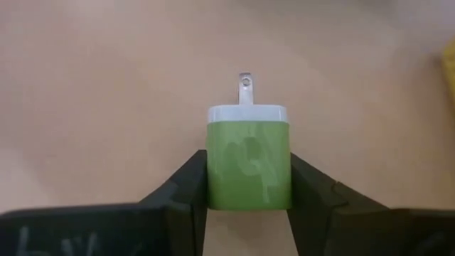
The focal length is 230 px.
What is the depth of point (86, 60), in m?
0.13
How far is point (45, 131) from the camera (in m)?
0.12
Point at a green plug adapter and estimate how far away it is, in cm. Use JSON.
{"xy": [248, 156], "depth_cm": 8.4}
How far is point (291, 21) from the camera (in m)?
0.13
